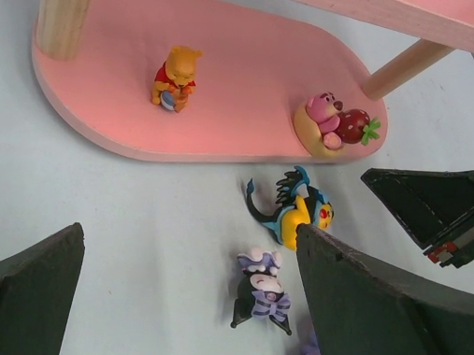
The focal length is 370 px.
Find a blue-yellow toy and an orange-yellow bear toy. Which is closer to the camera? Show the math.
Blue-yellow toy: pixel (295, 210), depth ~ 31.0 cm
Orange-yellow bear toy: pixel (175, 77), depth ~ 26.6 cm
Compare the depths: 26.6 < 31.0
Closer to the camera: orange-yellow bear toy
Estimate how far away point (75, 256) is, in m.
0.141
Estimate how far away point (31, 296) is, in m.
0.103
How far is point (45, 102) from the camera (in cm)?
27.9
